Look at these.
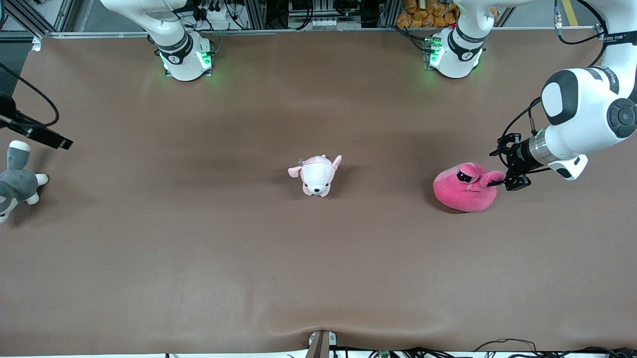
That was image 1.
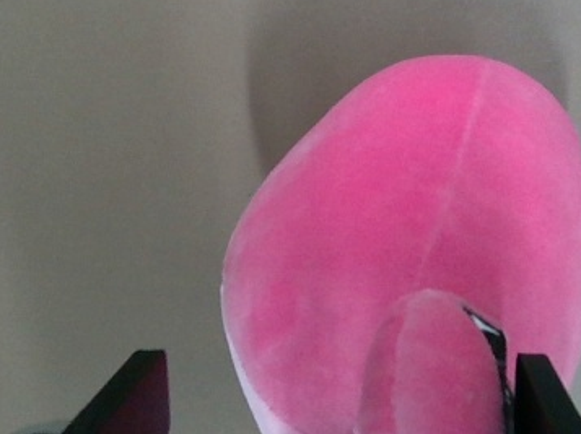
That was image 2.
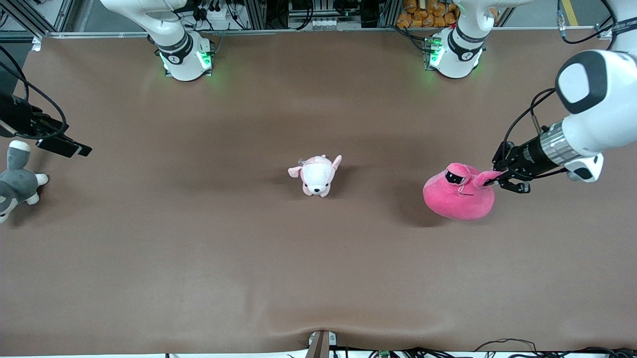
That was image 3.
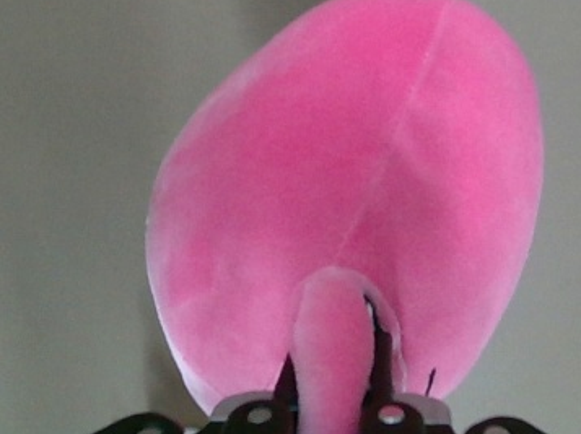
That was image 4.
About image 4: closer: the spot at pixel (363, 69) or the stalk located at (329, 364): The stalk located at (329, 364).
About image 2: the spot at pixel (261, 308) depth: 7.4 inches.
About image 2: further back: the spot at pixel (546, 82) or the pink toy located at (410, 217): The spot at pixel (546, 82).
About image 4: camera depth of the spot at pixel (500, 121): 7.5 inches.
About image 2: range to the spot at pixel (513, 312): 6.5 inches.
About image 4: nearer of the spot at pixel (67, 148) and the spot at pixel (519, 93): The spot at pixel (519, 93).
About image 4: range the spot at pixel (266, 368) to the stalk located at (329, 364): 1.6 inches.
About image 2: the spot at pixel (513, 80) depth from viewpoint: 8.1 inches.
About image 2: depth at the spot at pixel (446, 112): 7.3 inches.
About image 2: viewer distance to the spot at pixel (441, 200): 6.7 inches.
